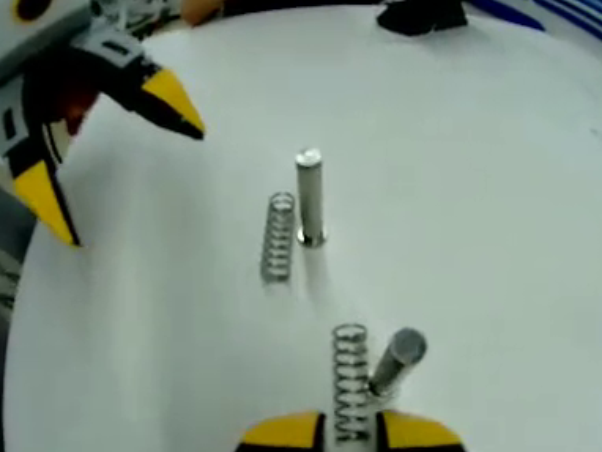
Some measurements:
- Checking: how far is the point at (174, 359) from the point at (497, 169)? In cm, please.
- 25.1 cm
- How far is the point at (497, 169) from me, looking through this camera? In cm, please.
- 22.0 cm
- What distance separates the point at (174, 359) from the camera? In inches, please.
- 5.7 in
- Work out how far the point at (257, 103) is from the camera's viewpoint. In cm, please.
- 29.2 cm
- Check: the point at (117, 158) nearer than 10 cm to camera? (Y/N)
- N
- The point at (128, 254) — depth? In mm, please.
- 189 mm
